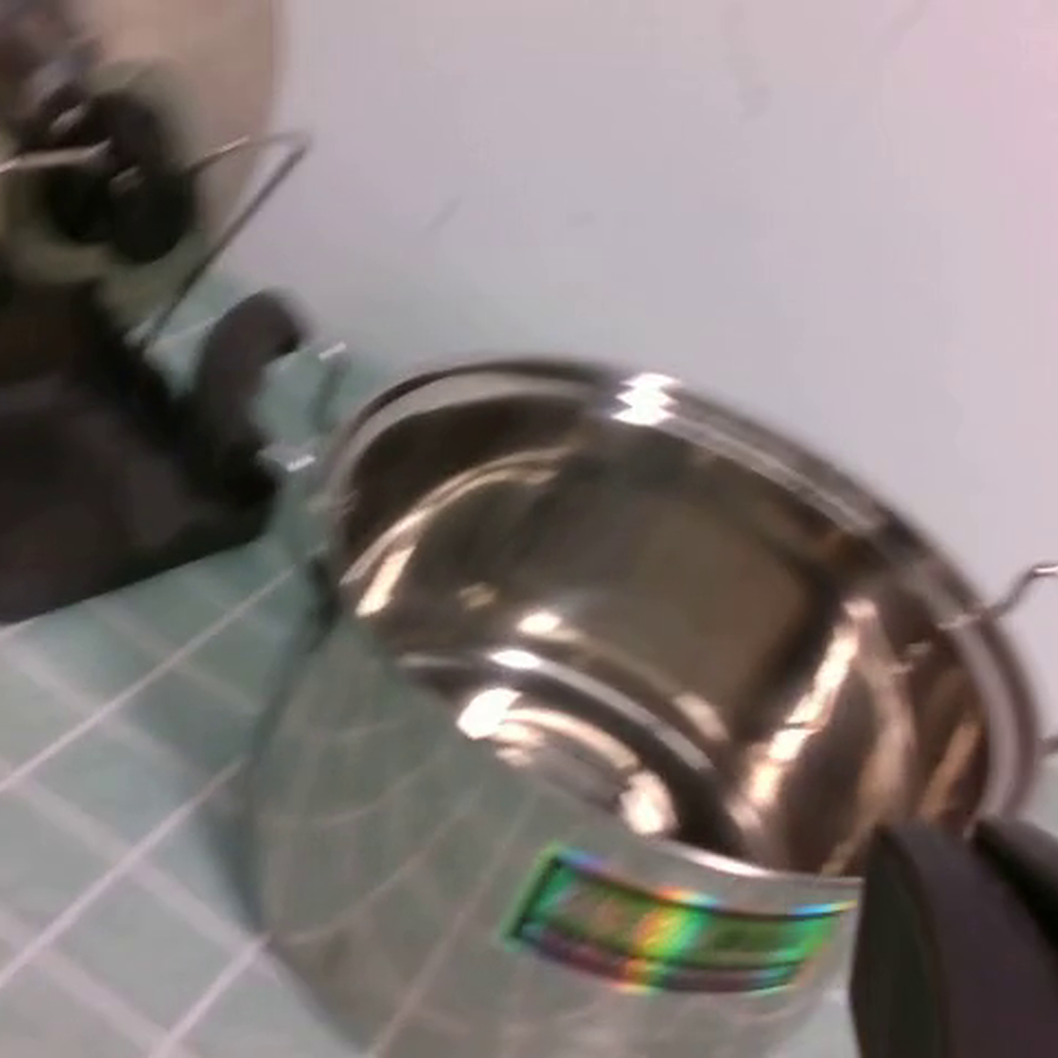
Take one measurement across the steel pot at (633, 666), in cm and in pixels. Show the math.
Actual size ≈ 21.1 cm
Opposite edges: (287, 685), (1031, 775)
Apparent size = √((1031 − 287)² + (775 − 685)²) = 749 px
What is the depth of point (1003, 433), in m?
0.587
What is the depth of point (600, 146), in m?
0.615
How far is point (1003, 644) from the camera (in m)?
0.422
